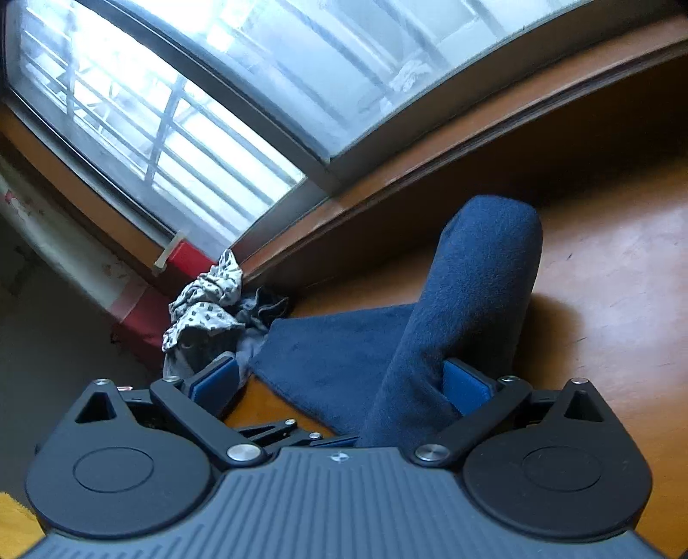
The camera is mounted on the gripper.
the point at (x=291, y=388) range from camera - 43 cm.
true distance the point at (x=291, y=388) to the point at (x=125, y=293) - 80 cm.
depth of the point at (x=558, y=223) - 24 cm.
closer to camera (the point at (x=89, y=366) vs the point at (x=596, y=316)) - The point at (x=596, y=316).
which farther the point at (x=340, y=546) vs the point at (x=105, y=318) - The point at (x=105, y=318).
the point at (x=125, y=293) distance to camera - 90 cm.
